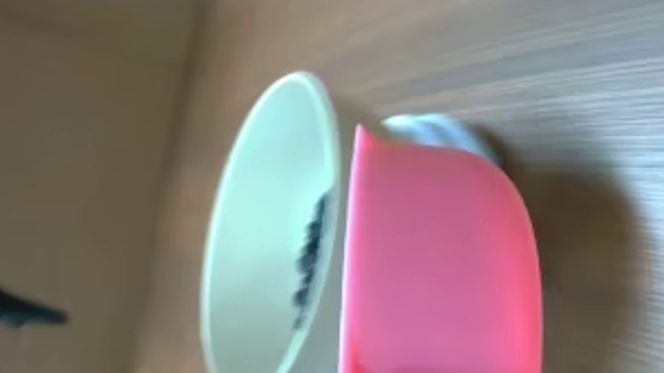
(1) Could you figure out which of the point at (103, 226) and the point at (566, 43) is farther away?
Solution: the point at (103, 226)
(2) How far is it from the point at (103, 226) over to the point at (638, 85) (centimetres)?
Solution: 91.2 cm
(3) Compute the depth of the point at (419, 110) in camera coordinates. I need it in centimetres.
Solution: 45.5 cm
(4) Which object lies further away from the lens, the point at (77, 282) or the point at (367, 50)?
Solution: the point at (77, 282)
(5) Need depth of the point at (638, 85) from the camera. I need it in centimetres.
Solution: 29.6 cm
